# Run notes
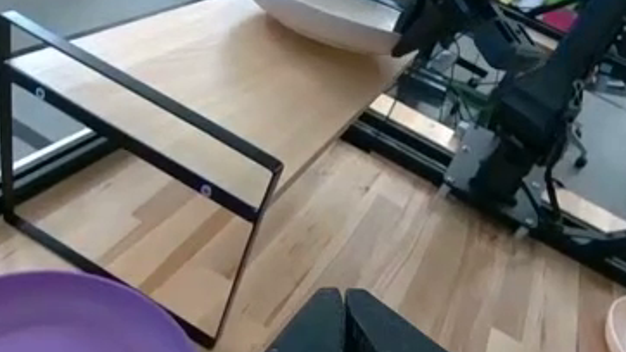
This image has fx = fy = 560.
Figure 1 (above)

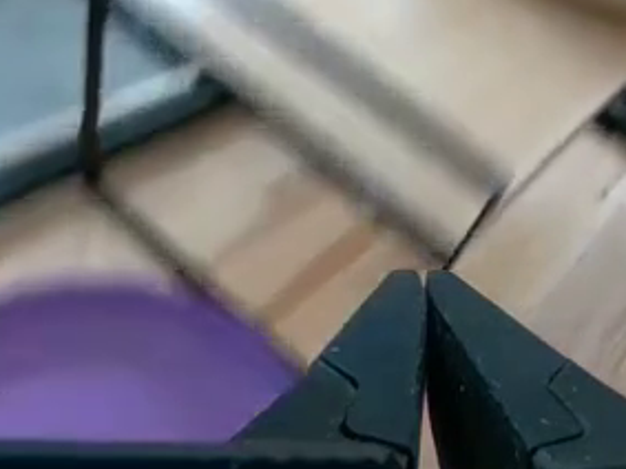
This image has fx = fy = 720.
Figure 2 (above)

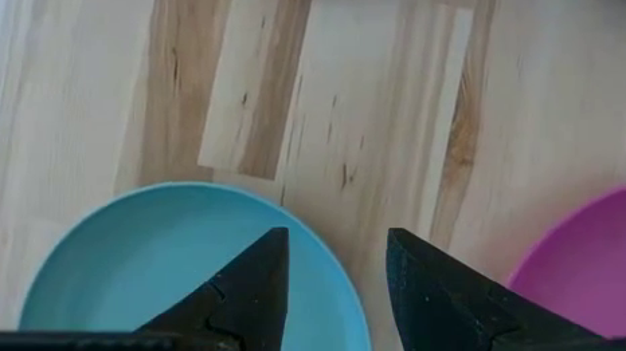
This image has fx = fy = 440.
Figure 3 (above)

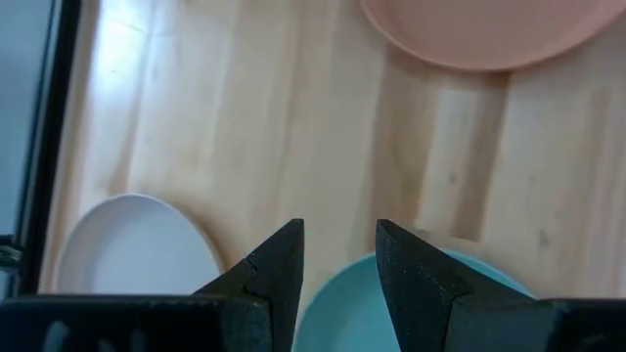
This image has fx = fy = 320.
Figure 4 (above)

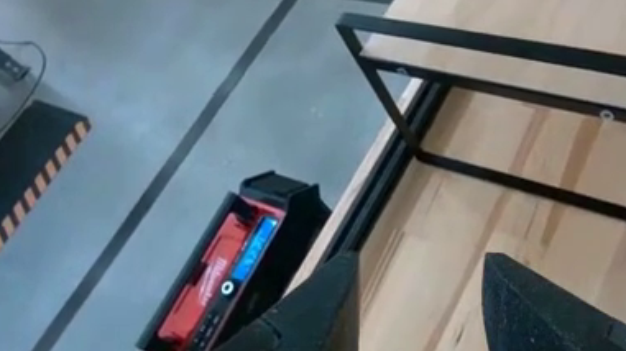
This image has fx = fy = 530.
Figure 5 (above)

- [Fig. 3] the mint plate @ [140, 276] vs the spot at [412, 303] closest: The spot at [412, 303]
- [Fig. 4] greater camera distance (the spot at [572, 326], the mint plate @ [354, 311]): The mint plate @ [354, 311]
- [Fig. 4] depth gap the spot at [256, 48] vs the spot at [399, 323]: 7.3 inches
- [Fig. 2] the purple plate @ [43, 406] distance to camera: 12.9 inches
